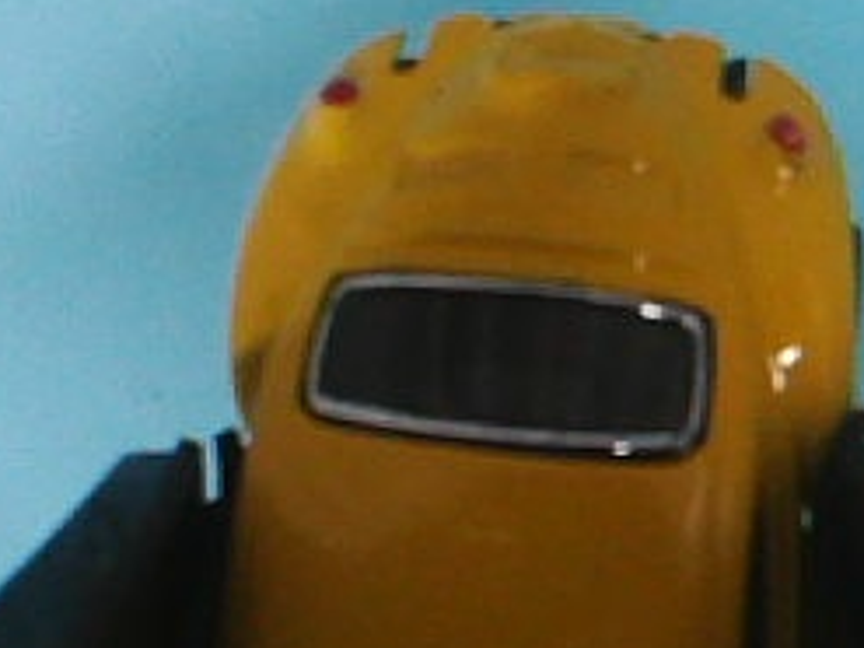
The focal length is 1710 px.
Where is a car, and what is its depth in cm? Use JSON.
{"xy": [547, 306], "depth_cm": 11.0}
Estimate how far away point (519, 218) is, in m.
0.11
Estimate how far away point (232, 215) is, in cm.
26.1
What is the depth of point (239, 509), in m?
0.11
